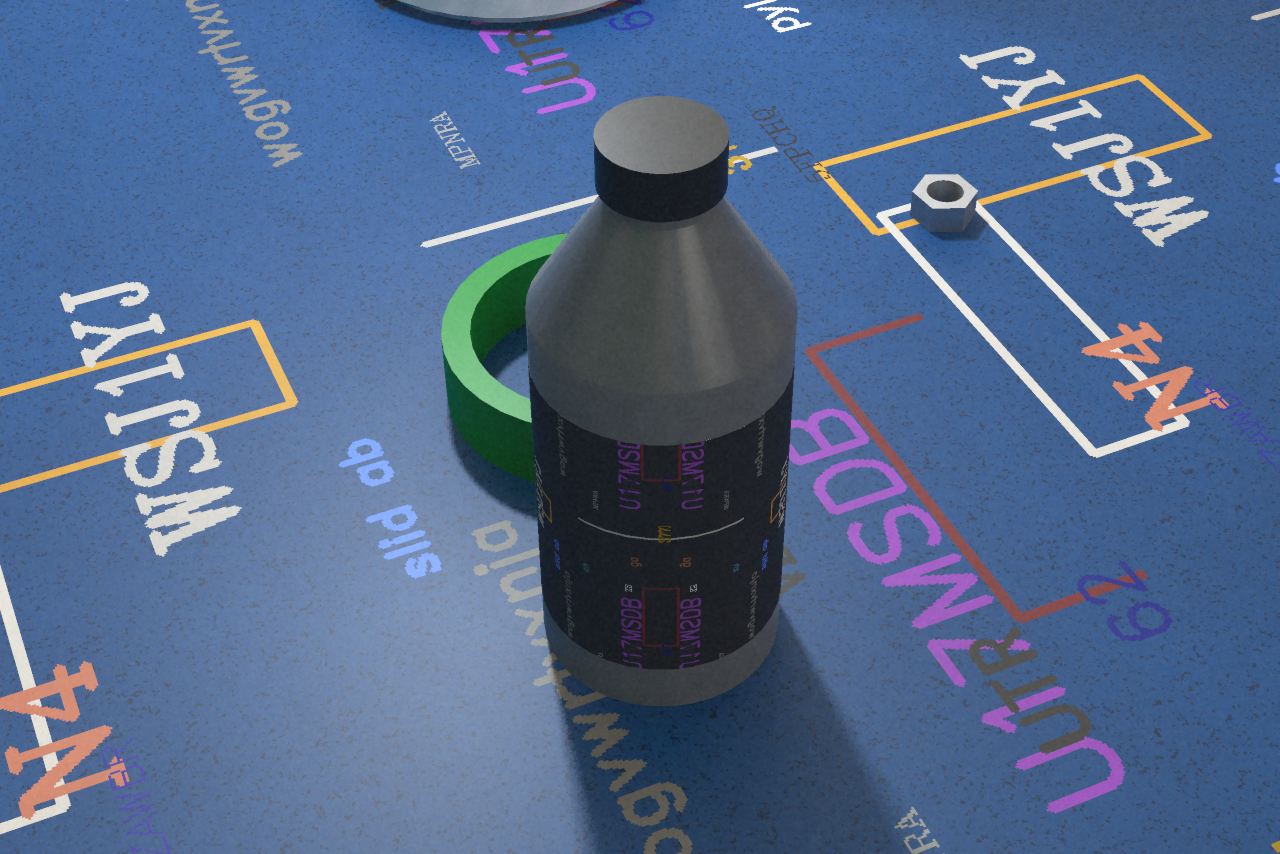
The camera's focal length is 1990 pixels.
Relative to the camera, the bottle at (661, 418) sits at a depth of forty-five centimetres.
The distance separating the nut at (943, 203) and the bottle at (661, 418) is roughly twenty-five centimetres.
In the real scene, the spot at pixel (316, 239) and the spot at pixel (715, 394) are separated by twenty-six centimetres, point to point.
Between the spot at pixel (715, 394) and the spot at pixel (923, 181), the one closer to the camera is the spot at pixel (715, 394).
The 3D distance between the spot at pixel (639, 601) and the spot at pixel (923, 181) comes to twenty-four centimetres.
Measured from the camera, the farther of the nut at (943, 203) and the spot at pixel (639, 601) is the nut at (943, 203).
